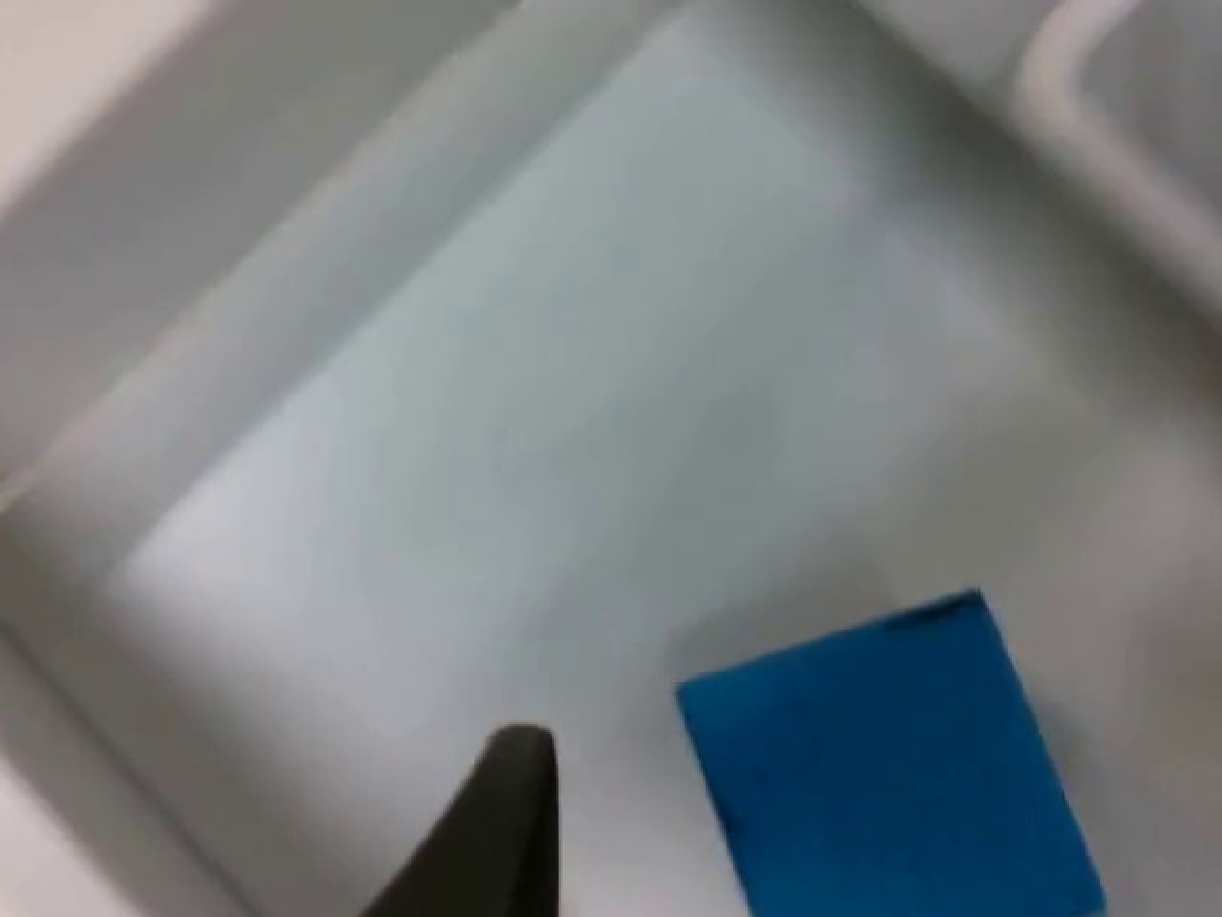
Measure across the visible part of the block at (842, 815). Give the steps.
Physical size ≈ 4.5 cm
Edge pixels: (732, 853), (1045, 748)
Size in the image = √((1045 - 732)² + (853 - 748)²) = 330 px
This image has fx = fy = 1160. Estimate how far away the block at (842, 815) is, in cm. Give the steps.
Distance from the camera = focal length × physical size / size in the image = 1160 × 4.5 / 330 = 15.8 cm
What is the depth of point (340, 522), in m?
0.23
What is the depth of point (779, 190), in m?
0.24
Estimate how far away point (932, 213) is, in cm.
23.1
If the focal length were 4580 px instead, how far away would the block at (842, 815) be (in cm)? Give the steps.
Distance from the camera = focal length × physical size / size in the image = 4580 × 4.5 / 330 = 62.5 cm
